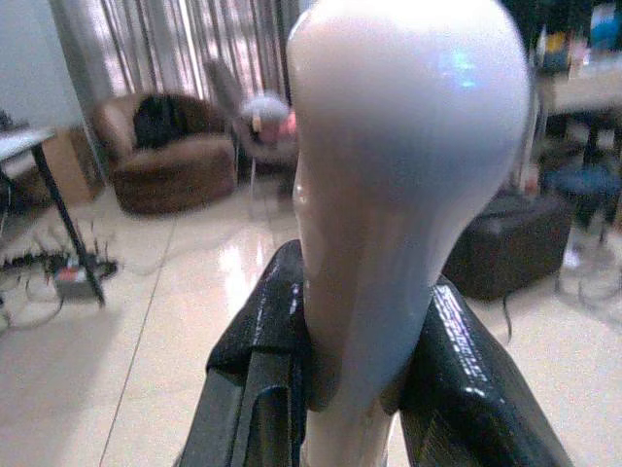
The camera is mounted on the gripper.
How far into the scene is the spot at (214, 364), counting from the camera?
6.6 centimeters
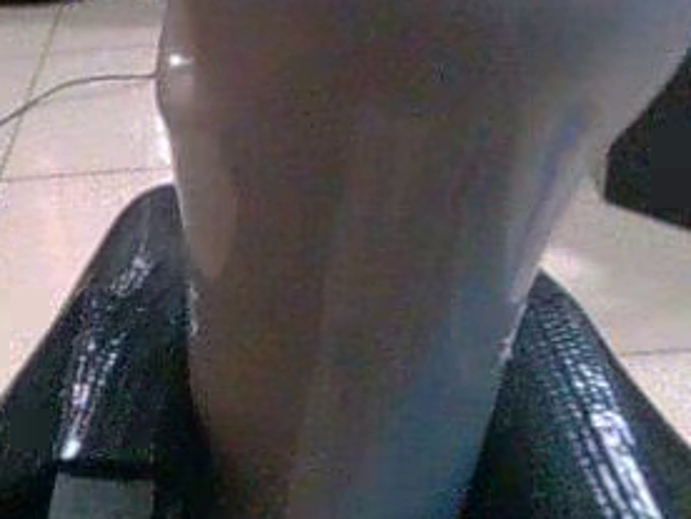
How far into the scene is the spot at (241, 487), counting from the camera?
6.6 centimeters
